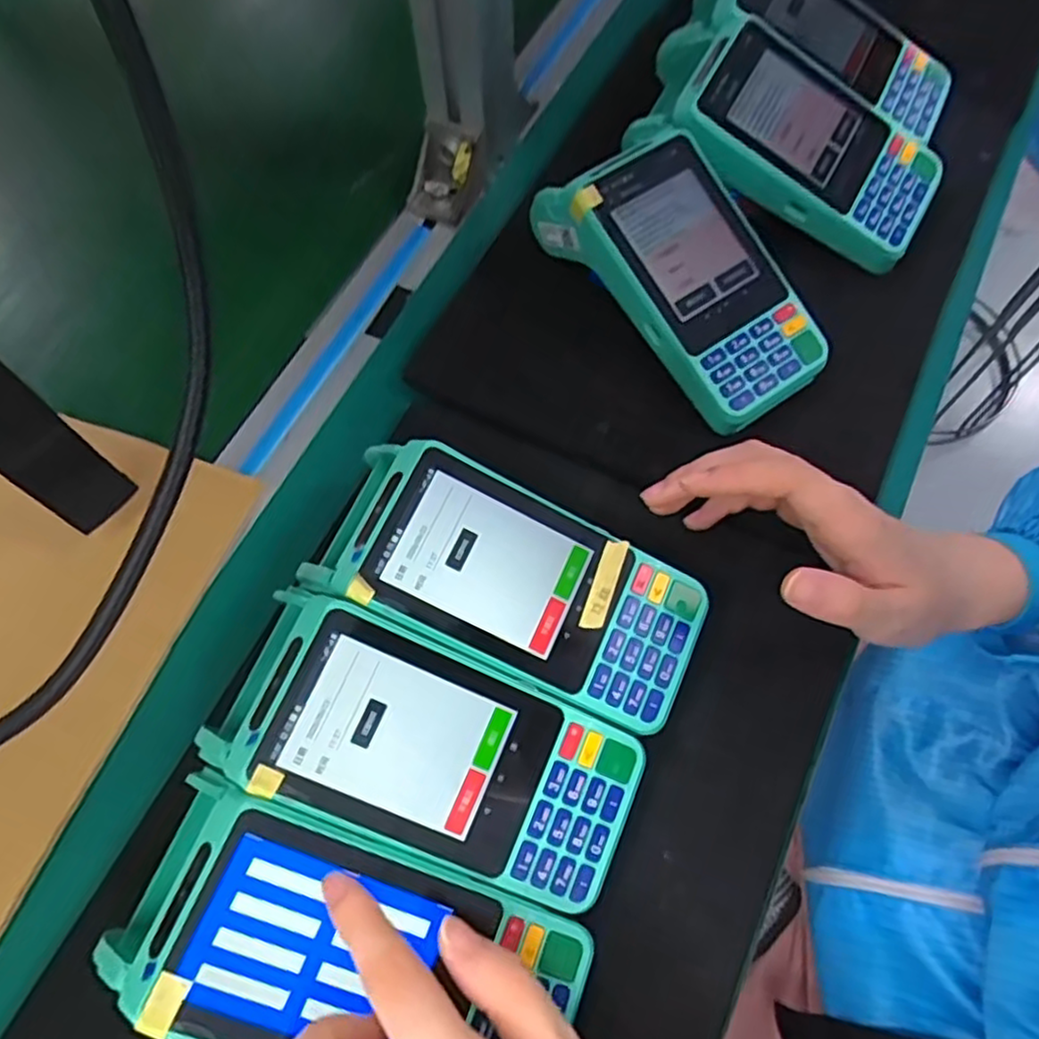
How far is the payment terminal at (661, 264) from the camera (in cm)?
36.5
